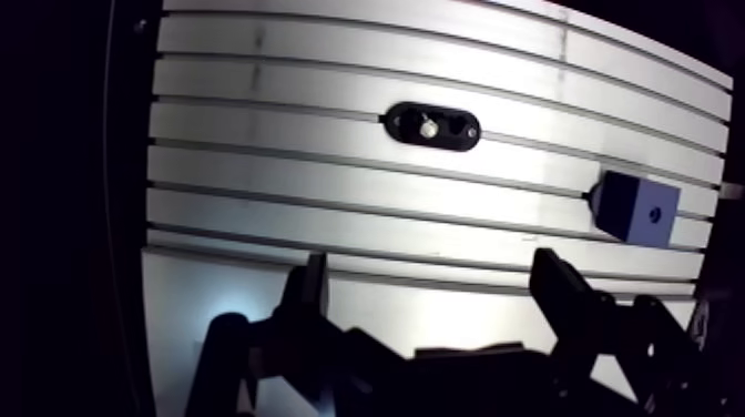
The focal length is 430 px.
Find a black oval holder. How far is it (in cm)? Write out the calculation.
Position in the image: (460, 131)
Edges: (379, 117), (480, 134)
Apparent size = √((480 − 379)² + (134 − 117)²) = 102 px
Physical size ≈ 11.0 cm
Distance = focal length × physical size / apparent size = 430 × 11.0 / 102 = 46.4 cm
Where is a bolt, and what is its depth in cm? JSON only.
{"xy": [427, 126], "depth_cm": 39.7}
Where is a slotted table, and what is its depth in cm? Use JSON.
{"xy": [267, 178], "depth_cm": 45.9}
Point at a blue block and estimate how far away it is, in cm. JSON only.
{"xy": [634, 207], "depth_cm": 40.4}
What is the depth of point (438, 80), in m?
0.45
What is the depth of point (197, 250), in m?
0.47
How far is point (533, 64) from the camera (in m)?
0.44
